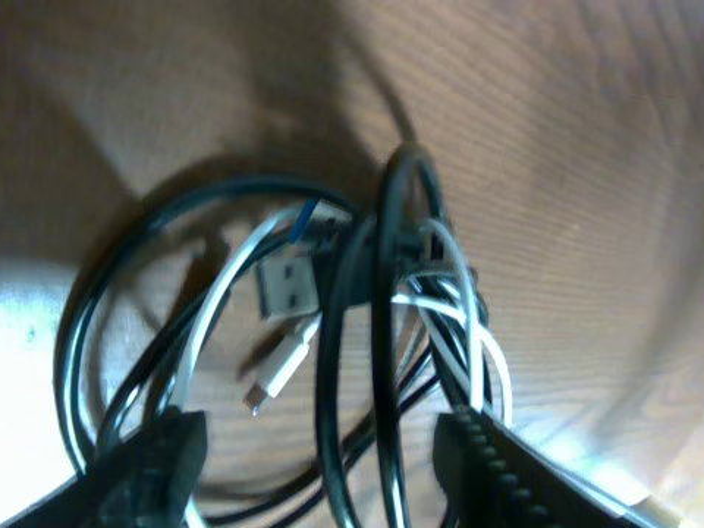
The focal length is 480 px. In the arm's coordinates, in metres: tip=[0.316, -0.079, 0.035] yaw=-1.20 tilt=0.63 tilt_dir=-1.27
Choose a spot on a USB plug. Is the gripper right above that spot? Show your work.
USB plug: at (286, 283)
Going straight down, the gripper lands at: (216, 322)
Error right in the picture ≈ 0.019 m
Error up in the picture ≈ 0.009 m
Picture right, in the arm's axes = (cos(yaw), sin(yaw)) = (cos(-1.20), sin(-1.20)) = (0.362, -0.932)
Picture up, in the arm's axes = (-sin(yaw), cos(yaw)) = (0.932, 0.362)
Move = error right × picture right + error up × picture up = 0.019 × (0.362, -0.932) + 0.009 × (0.932, 0.362) = (0.015, -0.014) m
Goal = tip + move = (0.316, -0.079) + (0.015, -0.014) = (0.331, -0.093) m
Distance to move = √(0.015² + (-0.014)²) = 0.021 m
Lined up (within 0.02 m)? 0.021 ≥ 0.02, so no
